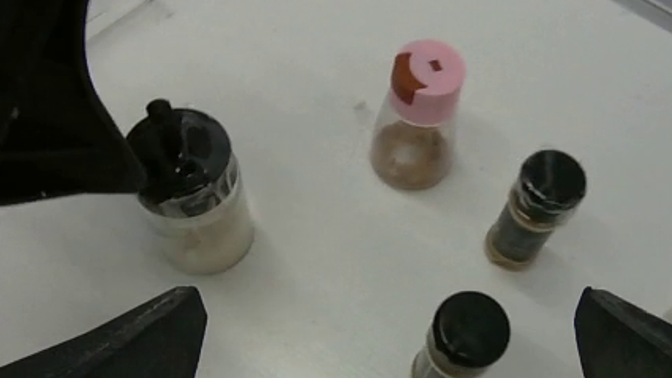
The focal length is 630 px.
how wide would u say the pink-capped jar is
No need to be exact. 51 millimetres
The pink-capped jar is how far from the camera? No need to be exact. 422 millimetres
